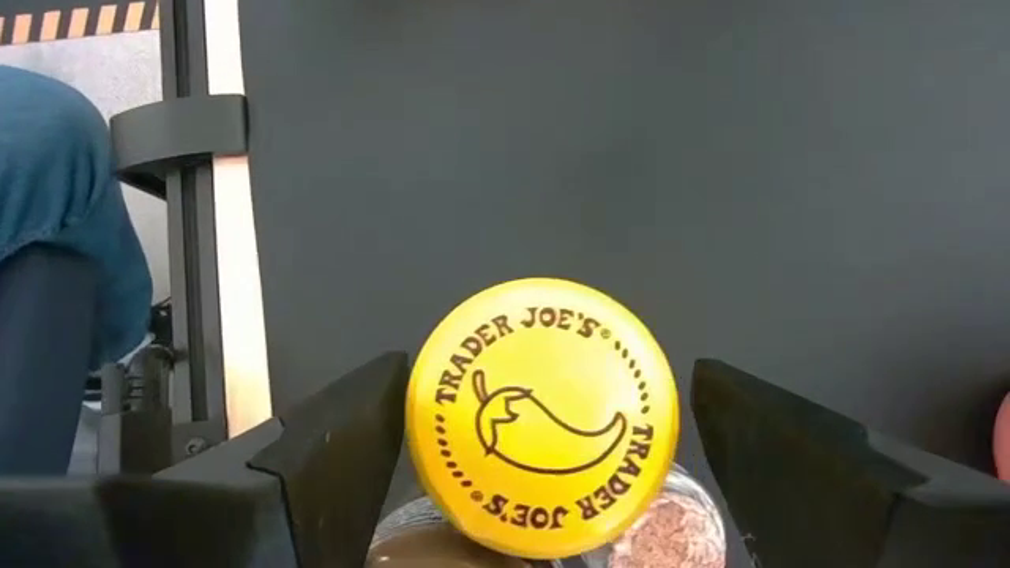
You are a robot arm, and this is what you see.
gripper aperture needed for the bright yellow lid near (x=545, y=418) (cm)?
4.7 centimeters

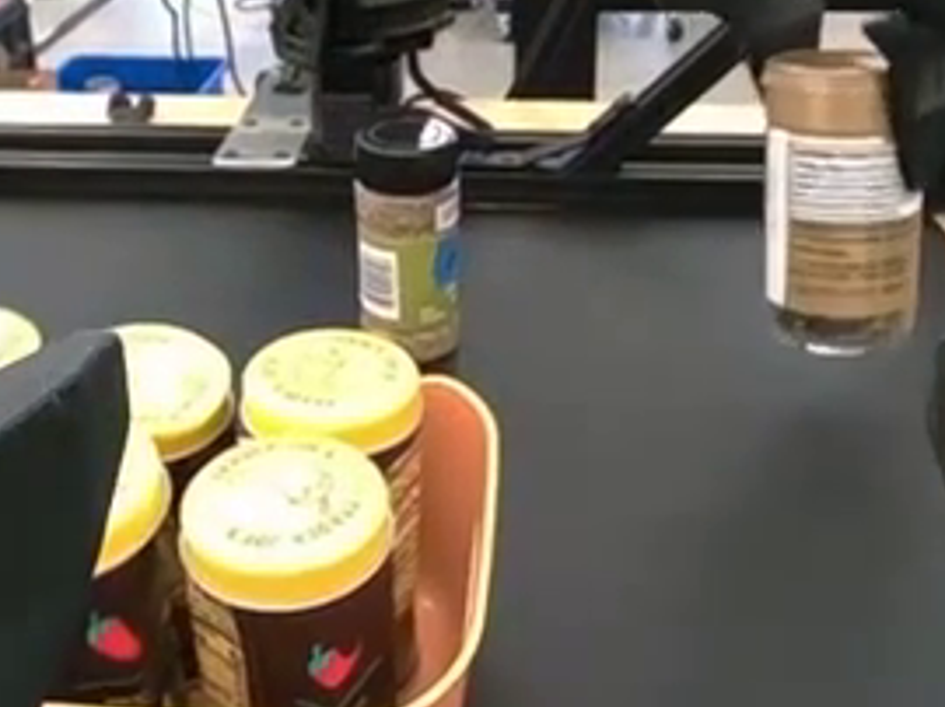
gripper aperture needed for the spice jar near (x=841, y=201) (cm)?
5.8 centimeters

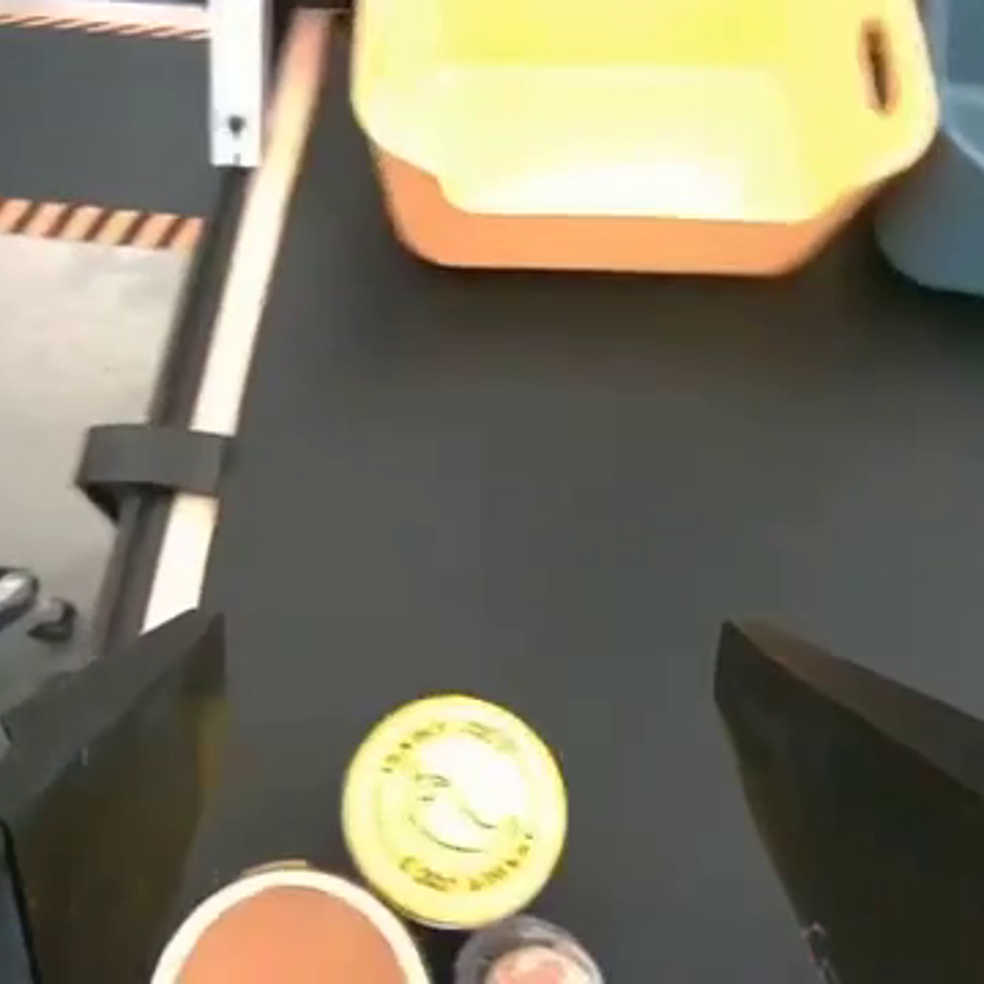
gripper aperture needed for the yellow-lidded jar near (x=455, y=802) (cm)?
4.9 centimeters

